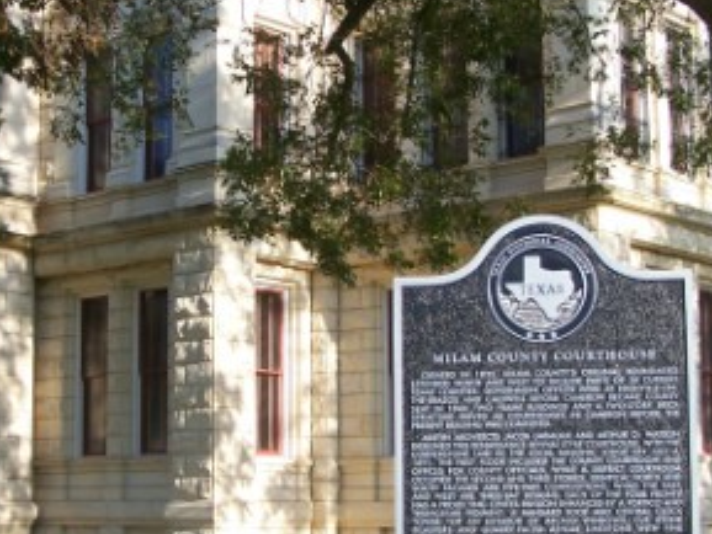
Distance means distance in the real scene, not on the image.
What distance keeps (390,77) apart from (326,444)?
391 inches

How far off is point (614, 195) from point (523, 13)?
7182 millimetres

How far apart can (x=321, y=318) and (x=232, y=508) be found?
3.98 meters

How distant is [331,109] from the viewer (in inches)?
737

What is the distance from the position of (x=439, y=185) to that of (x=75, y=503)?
42.7 ft

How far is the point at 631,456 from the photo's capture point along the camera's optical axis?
242 inches

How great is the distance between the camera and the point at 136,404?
94.1 ft

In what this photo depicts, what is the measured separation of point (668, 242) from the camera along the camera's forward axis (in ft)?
86.9

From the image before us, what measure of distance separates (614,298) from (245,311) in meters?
20.7

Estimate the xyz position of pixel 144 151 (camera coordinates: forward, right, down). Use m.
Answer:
(28.79, -3.78, -2.06)

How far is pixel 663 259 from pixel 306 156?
9610mm

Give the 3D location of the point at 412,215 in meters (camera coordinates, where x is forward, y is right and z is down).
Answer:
(19.31, 0.67, -0.62)

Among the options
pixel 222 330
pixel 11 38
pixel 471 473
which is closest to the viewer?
pixel 471 473

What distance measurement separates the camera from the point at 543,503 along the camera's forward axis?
20.2 feet

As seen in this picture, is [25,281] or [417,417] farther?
[25,281]

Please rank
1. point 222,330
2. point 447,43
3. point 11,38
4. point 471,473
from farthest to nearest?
point 222,330, point 447,43, point 11,38, point 471,473

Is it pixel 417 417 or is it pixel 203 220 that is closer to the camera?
pixel 417 417

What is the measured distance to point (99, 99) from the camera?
2969 centimetres

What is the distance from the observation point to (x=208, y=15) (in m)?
26.9

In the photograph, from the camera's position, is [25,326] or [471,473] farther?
[25,326]

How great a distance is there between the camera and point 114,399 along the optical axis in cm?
2896

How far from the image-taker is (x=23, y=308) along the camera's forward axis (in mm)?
29979

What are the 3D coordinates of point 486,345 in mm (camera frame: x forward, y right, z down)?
(6349, 510, 309)
